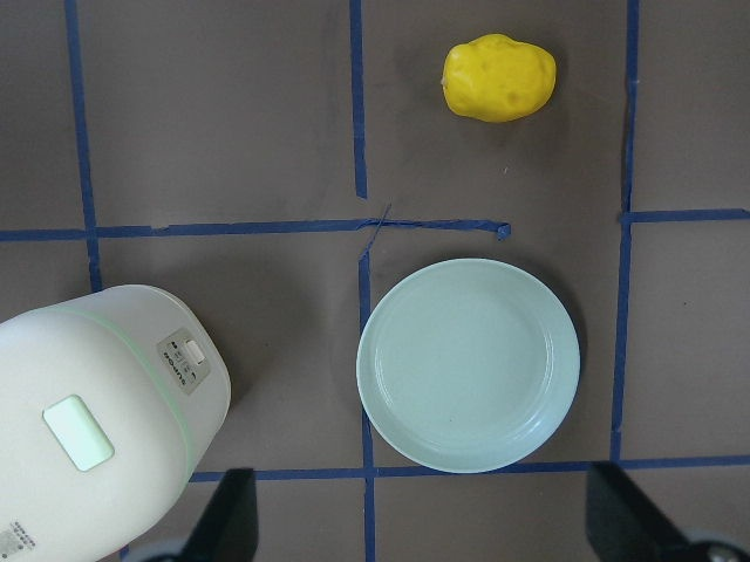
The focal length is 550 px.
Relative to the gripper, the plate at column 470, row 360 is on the right.
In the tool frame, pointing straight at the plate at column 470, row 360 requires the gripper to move down.
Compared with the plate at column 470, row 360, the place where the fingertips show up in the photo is lower.
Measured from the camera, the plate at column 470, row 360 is 50.3 centimeters away.
